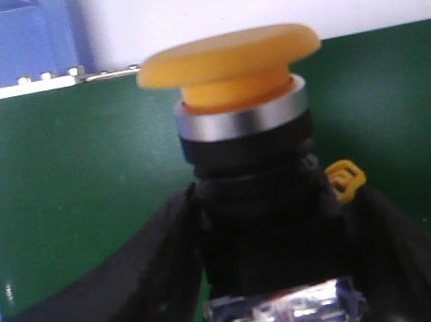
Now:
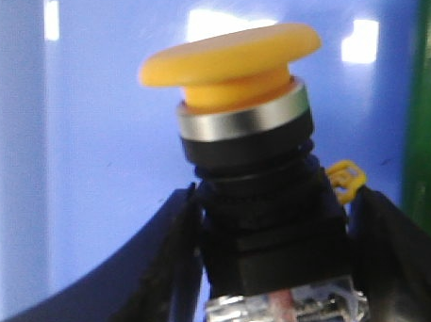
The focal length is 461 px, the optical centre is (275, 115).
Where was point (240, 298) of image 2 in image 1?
moved
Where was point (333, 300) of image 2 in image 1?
moved
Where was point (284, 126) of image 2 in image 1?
moved
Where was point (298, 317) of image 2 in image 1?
moved
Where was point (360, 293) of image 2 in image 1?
moved
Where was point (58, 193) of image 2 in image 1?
out of view
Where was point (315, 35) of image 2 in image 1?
moved
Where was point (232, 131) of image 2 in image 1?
moved
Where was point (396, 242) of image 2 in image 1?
on the gripper
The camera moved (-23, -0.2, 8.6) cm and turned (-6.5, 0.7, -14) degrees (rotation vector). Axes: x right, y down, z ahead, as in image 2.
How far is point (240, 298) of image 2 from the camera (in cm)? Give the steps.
Same point in image 1: it moved, so can't triangulate
Depth by eye: about 10.7 cm
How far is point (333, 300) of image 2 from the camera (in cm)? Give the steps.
Same point in image 1: it moved, so can't triangulate
Depth by eye: about 10.7 cm
